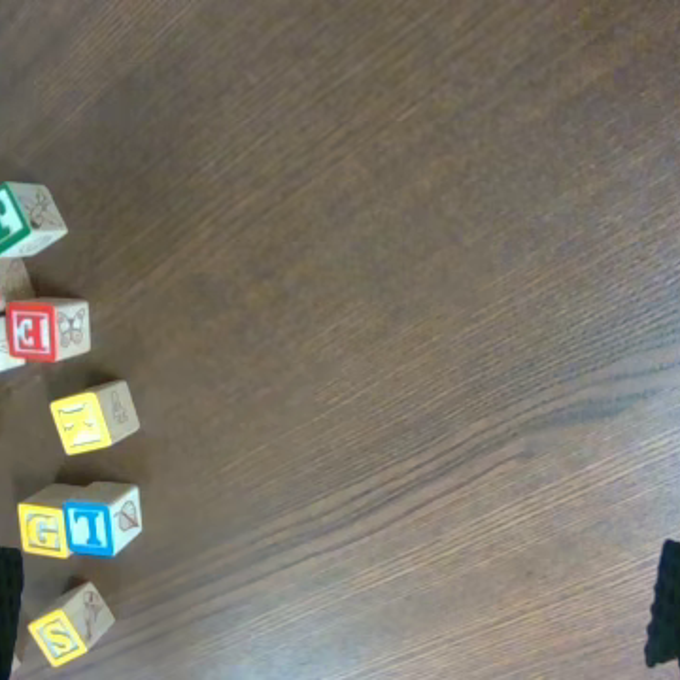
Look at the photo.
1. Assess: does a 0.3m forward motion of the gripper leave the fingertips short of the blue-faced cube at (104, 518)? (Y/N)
N
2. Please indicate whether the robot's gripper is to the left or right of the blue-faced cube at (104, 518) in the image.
right
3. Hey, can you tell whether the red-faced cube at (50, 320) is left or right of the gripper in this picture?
left
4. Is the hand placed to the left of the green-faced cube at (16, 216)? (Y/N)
N
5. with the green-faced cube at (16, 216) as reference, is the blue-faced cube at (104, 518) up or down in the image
down
